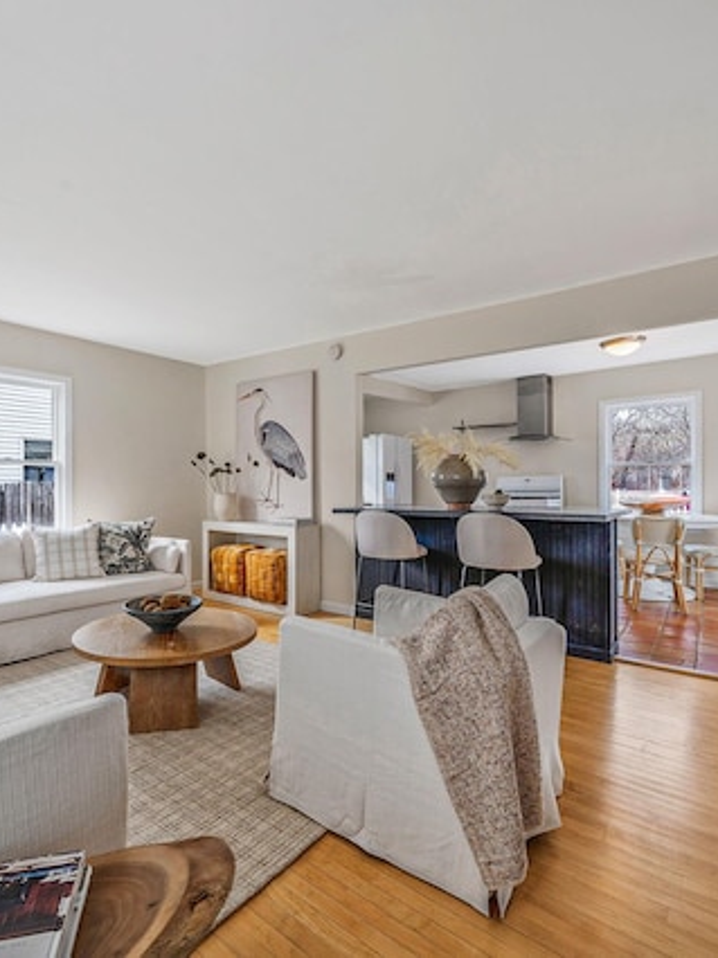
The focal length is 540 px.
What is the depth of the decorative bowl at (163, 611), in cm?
258.0
